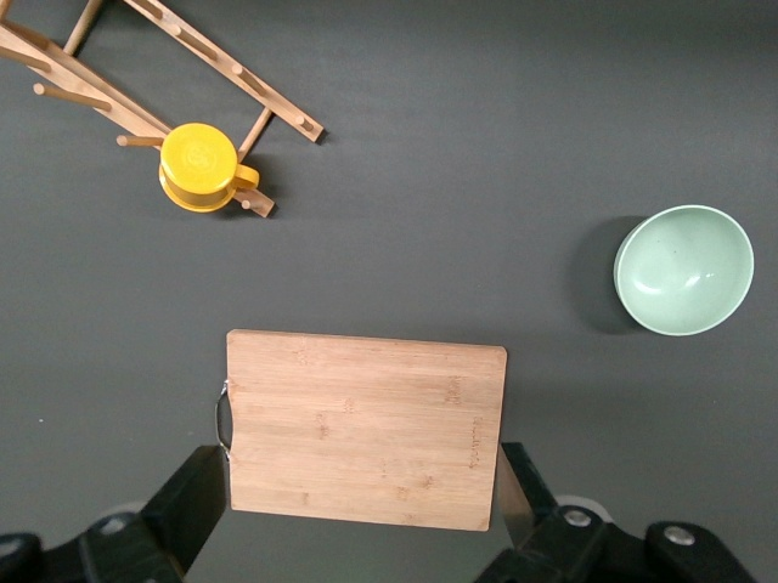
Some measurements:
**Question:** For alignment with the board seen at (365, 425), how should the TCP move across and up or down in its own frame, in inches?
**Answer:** Move 0.9 in left and 5.1 in down.

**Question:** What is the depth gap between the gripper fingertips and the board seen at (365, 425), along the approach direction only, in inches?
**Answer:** Something like 15.6 in.

